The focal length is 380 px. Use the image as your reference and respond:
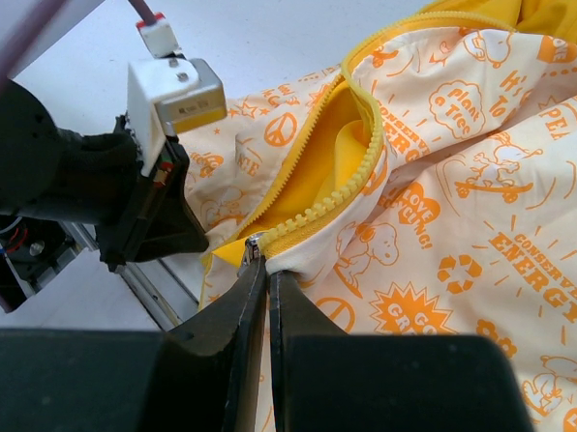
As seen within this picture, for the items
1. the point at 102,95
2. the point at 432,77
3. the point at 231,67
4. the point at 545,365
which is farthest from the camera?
the point at 102,95

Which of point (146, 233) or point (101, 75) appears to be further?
point (101, 75)

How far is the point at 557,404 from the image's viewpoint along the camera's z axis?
0.755 ft

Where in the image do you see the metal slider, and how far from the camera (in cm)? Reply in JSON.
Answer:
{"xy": [254, 246], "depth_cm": 13.5}

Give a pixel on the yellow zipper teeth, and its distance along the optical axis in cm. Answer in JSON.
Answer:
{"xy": [334, 201], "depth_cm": 13.2}

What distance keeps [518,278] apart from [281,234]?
0.639 ft

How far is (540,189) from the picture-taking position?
241 mm

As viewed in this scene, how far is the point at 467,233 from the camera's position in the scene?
273 mm

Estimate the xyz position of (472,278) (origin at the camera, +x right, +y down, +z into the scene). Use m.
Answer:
(0.132, 0.045, 0.269)

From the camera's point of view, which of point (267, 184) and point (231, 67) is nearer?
point (267, 184)

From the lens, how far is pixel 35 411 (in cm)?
2.9

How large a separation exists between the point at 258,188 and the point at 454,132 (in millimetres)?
162

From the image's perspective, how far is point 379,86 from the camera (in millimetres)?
265

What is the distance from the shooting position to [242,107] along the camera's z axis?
16.54 inches

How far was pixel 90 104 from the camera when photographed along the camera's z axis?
536 mm

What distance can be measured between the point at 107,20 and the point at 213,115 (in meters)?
0.526

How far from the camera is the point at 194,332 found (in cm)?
7.6

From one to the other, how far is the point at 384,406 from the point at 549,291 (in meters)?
0.253

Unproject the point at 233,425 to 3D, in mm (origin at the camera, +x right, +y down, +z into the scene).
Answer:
(-9, 36, 63)
